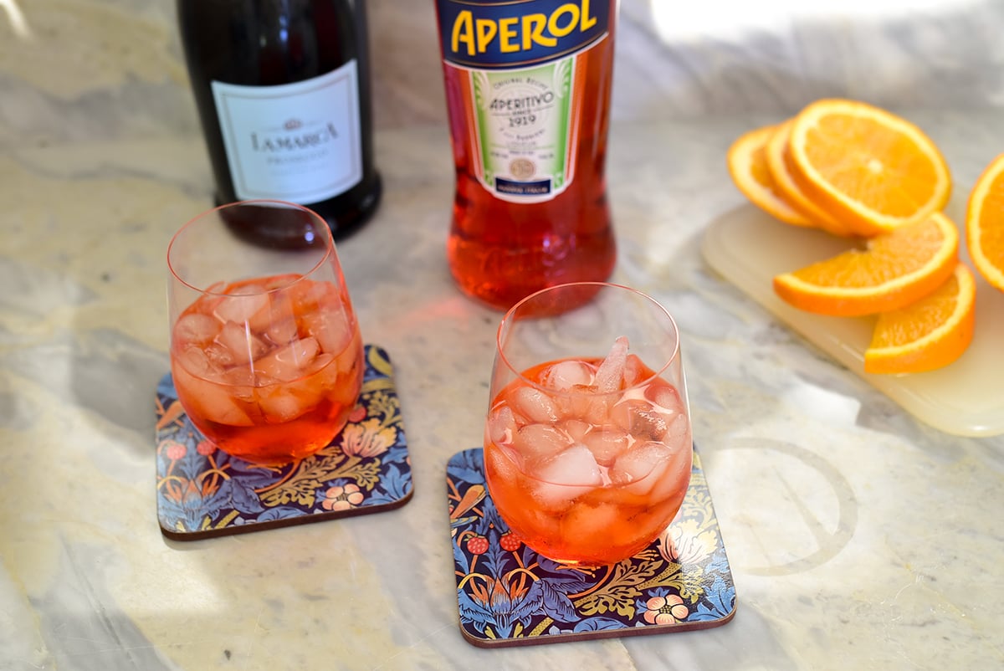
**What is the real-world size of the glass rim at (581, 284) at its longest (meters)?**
0.07 meters

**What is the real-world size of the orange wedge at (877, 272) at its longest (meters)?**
0.08 meters

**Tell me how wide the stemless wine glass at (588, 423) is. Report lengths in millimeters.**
75 millimeters

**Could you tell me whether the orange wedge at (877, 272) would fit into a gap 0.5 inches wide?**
no

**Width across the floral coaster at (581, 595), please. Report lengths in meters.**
0.11 meters

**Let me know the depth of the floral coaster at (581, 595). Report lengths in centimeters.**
56 centimeters

